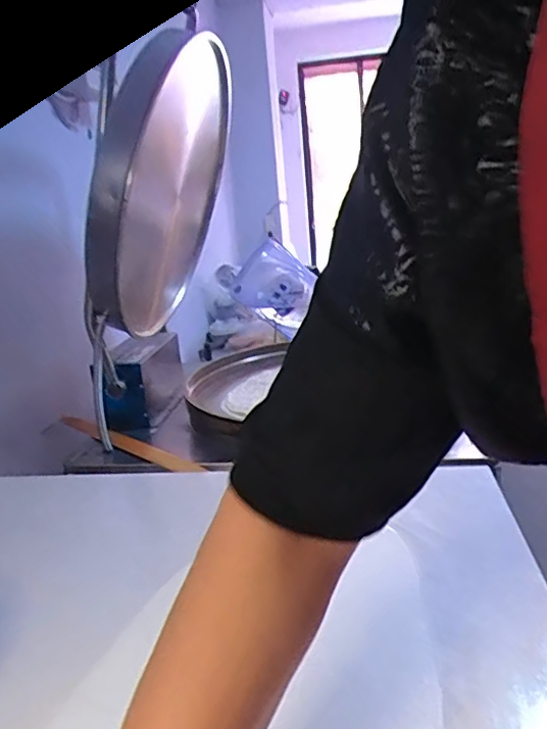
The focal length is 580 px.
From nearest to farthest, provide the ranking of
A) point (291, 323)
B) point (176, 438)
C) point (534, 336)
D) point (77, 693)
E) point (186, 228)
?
point (534, 336)
point (77, 693)
point (176, 438)
point (186, 228)
point (291, 323)

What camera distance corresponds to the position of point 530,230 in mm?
205

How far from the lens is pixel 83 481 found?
80.2 centimetres

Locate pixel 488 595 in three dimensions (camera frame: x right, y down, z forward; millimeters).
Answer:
(197, 212, 533)

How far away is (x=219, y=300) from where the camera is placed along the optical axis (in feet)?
8.454

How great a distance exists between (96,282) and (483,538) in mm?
749

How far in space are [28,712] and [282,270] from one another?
1888 mm

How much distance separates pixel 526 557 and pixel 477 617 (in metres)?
0.088

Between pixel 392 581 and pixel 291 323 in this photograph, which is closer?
pixel 392 581

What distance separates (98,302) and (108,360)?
133 millimetres

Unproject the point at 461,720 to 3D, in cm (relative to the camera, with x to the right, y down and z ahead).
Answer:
(13.2, 25.0, 40.9)

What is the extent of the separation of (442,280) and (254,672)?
0.210 metres

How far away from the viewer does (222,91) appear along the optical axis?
129.3 cm

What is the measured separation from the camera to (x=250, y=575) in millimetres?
301

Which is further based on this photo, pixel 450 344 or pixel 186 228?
pixel 186 228

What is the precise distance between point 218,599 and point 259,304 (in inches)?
73.65

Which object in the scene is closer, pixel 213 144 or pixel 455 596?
pixel 455 596

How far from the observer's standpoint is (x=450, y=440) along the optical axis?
0.292 m

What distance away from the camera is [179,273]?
1.409 meters

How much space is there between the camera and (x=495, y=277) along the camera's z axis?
0.708 ft

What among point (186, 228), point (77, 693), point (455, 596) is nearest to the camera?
point (77, 693)

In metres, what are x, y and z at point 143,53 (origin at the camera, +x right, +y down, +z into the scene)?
(-0.204, -0.486, 0.910)

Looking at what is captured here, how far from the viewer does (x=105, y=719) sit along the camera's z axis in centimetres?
43.1
